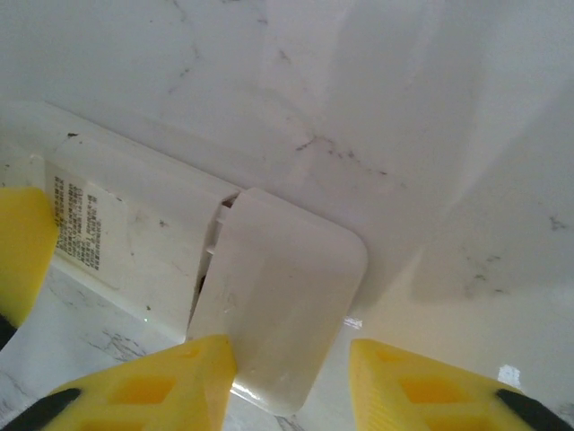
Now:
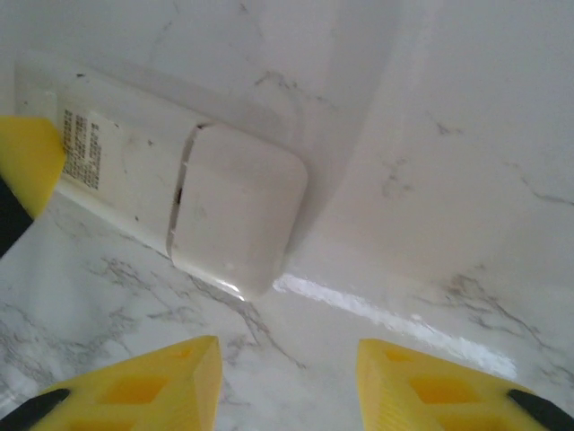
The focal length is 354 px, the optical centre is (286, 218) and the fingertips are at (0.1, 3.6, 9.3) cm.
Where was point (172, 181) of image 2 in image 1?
[192, 270]
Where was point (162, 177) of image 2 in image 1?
[179, 264]
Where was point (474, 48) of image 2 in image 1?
out of view
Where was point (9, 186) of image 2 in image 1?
out of view
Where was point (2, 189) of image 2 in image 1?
out of view
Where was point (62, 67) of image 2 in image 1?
[50, 124]
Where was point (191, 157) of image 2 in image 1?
[217, 242]
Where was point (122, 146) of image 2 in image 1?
[127, 224]
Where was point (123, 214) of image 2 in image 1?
[131, 301]
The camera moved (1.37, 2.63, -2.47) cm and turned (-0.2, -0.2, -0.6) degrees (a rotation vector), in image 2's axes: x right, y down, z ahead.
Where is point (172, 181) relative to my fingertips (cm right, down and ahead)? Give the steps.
Same point in image 1: (192, 270)
Lens distortion: small
With the camera's turn undone = (192, 270) rotated by (0.2, 0.2, 0.6) degrees = (193, 268)
Shift in y = 268 - 181 = 87 px
Pixels from centre = 268 - 218 = 50 px
Depth = (focal length * move down - pixels from centre * move ahead) / shift = (354 * 2.63 - 50 * (-2.47)) / 87 = (931.02 - (-123.5)) / 87 = 1054.52 / 87 = 12.1 cm
Right of the camera = (x - centre x) * depth / focal length = (172 - 286) * 12.1 / 354 = -3.9 cm
Down from the camera = (y - centre y) * depth / focal length = (181 - 218) * 12.1 / 354 = -1.3 cm
Offset = (right, down, depth) - fingertips = (-3.9, -1.3, 12.1) - (0.1, 3.6, 9.3) = (-4.0, -4.9, 2.8) cm
Would closing now pinch that exact spot? no
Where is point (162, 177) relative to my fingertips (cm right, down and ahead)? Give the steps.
Same point in image 1: (179, 264)
Lens distortion: small
With the camera's turn undone = (179, 264) rotated by (0.2, 0.2, 0.6) degrees = (180, 262)
Shift in y = 262 - 177 = 85 px
Pixels from centre = 262 - 218 = 44 px
Depth = (focal length * move down - pixels from centre * move ahead) / shift = (354 * 2.63 - 44 * (-2.47)) / 85 = (931.02 - (-108.68)) / 85 = 1039.7 / 85 = 12.2 cm
Right of the camera = (x - centre x) * depth / focal length = (162 - 286) * 12.2 / 354 = -4.3 cm
Down from the camera = (y - centre y) * depth / focal length = (177 - 218) * 12.2 / 354 = -1.4 cm
Offset = (right, down, depth) - fingertips = (-4.3, -1.4, 12.2) - (0.1, 3.6, 9.3) = (-4.4, -5.0, 2.9) cm
Would closing now pinch that exact spot? no
